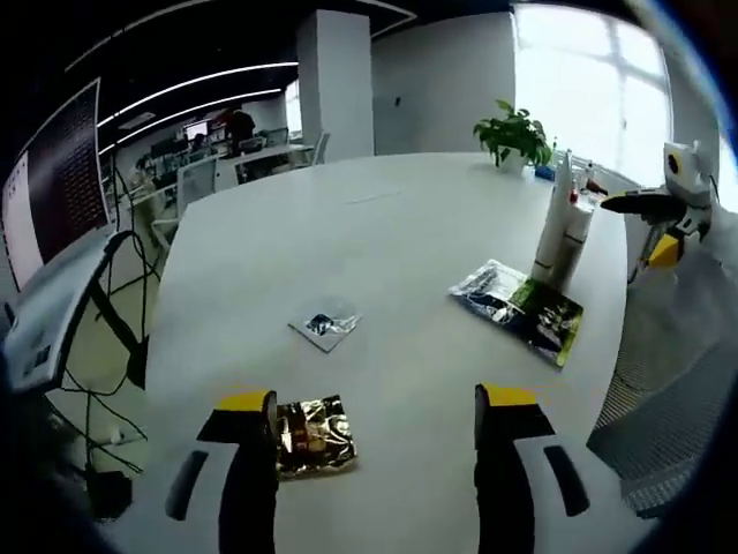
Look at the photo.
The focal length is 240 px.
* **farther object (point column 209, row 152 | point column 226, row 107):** point column 226, row 107
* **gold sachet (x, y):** column 309, row 436
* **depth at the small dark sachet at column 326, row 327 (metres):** 0.25
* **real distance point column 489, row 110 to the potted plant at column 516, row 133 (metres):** 1.84
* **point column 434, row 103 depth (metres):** 2.48
